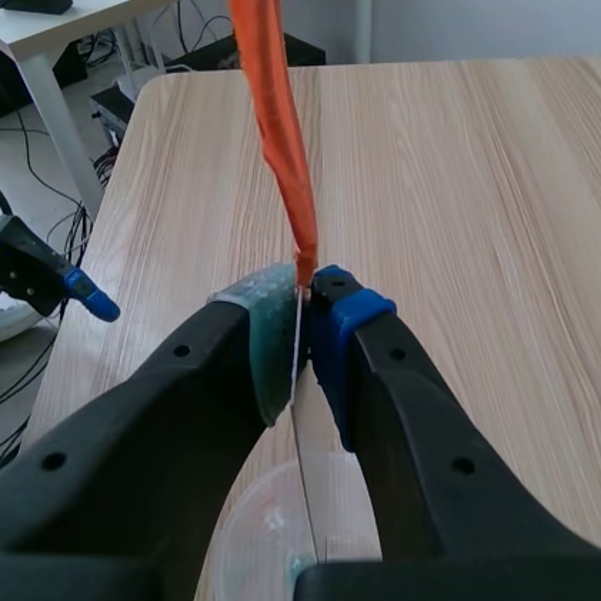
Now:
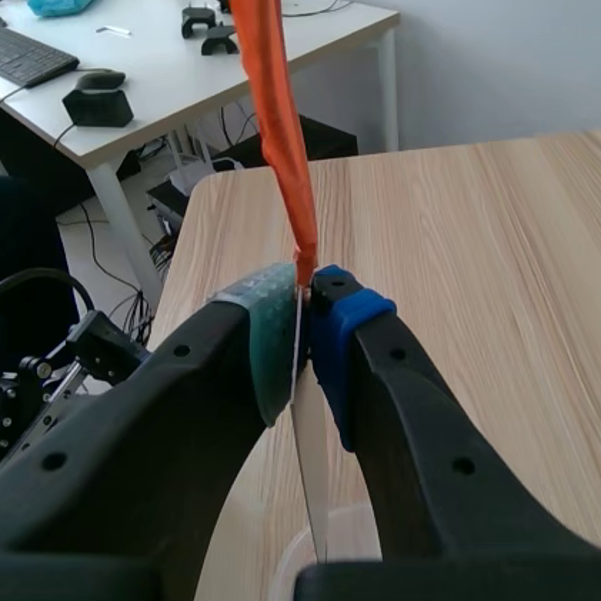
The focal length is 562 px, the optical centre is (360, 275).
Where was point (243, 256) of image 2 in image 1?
[196, 168]
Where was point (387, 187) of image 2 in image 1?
[361, 101]
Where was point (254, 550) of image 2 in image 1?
hidden
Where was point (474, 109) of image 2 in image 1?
[455, 29]
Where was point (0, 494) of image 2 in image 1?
on the gripper
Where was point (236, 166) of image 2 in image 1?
[191, 70]
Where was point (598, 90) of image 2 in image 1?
[590, 16]
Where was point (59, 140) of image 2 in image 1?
out of view
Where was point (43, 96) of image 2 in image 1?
out of view
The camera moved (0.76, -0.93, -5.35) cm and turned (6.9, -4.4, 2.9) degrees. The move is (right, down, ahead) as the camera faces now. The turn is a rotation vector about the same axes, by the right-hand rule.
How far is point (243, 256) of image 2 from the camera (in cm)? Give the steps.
Match in image 1: (196, 168)
Lens distortion: small
Corrected for the turn = (196, 168) rotated by (-6.9, 4.4, -2.9) degrees = (241, 245)
Disparity in y = 245 - 256 = -11 px
Pixels from centre = 245 - 275 = -30 px
Depth = (focal length · move down - pixels from centre · move ahead) / disparity = (562 · (-0.93) - (-30) · (-5.35)) / (-11) = (-522.66 - 160.5) / (-11) = -683.16 / (-11) = 62.1 cm
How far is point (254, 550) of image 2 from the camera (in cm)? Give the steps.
Match in image 1: hidden, so can't triangulate
Depth ≈ 37.7 cm
